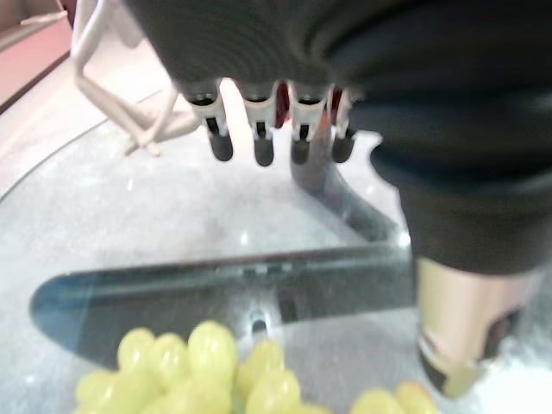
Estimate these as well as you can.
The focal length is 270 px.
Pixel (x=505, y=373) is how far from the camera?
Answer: Roughly 180 millimeters from the viewpoint.
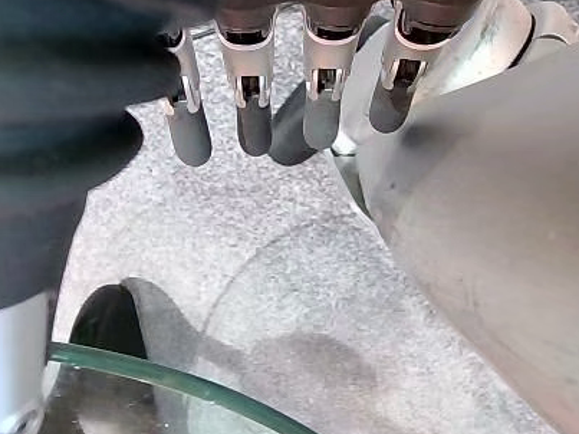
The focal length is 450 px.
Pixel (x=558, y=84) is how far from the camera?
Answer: Roughly 88 millimeters from the viewpoint.
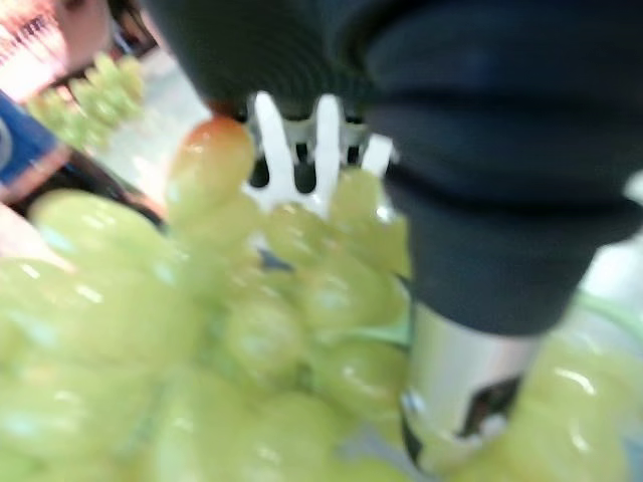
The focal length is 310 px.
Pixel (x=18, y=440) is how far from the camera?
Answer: Roughly 68 millimeters from the viewpoint.
